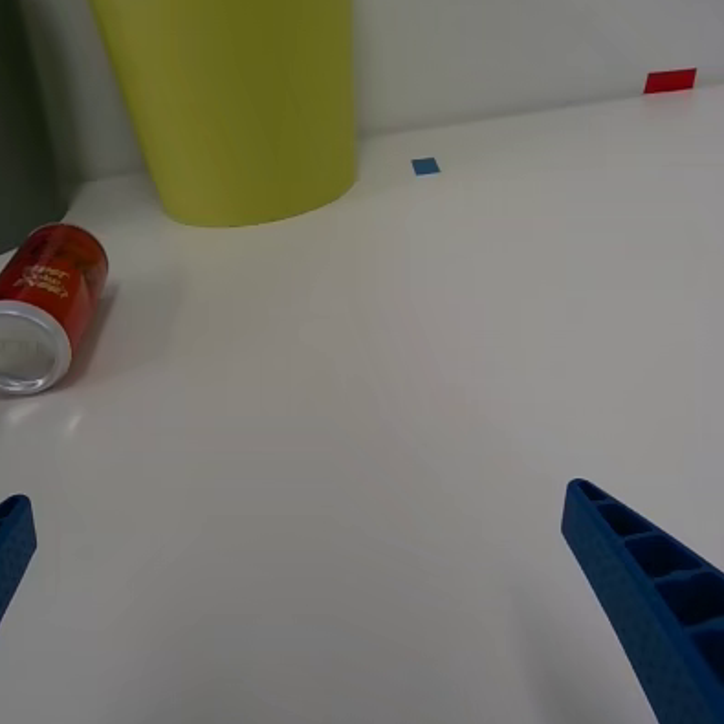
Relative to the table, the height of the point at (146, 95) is 0.10m.
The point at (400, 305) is 0.00m above the table.
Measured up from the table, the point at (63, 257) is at 0.05m.
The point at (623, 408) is 0.00m above the table.
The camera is 0.19m above the table.
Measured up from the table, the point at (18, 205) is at 0.03m.
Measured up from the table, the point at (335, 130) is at 0.05m.
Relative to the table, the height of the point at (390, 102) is 0.03m.
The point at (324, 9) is 0.13m above the table.
